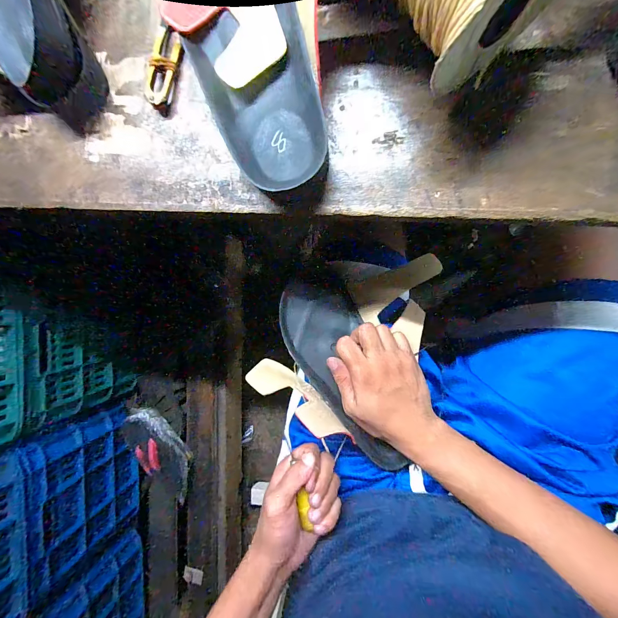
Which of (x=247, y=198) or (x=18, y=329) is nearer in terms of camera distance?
(x=247, y=198)

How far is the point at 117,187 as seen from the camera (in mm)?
274

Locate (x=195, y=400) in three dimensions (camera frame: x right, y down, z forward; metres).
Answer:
(-0.322, 0.260, 0.833)

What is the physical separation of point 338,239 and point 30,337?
2.045ft

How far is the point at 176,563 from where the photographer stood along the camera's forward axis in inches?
32.73

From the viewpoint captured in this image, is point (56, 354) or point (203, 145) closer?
point (203, 145)

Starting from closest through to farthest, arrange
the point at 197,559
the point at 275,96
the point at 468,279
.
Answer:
the point at 275,96 < the point at 468,279 < the point at 197,559

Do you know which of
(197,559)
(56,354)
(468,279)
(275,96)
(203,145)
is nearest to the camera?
(275,96)

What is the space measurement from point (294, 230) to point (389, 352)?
0.189m

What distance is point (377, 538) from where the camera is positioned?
0.318 metres

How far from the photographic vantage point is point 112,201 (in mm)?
276

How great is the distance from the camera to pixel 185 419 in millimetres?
817

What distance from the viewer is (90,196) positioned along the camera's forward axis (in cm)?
27.8

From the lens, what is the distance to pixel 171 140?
26.4 cm

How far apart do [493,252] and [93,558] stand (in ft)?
3.428

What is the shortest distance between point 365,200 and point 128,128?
0.749 ft

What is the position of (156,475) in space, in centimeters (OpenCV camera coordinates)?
(-41.5, 45.3, 80.0)

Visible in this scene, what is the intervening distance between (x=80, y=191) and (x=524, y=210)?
1.253 feet

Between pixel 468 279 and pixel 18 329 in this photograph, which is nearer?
pixel 468 279

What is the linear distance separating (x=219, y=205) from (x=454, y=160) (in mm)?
195

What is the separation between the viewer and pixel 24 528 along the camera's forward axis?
562mm

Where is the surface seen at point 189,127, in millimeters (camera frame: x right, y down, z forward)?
(-106, -161, 261)

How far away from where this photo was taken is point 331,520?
1.032ft
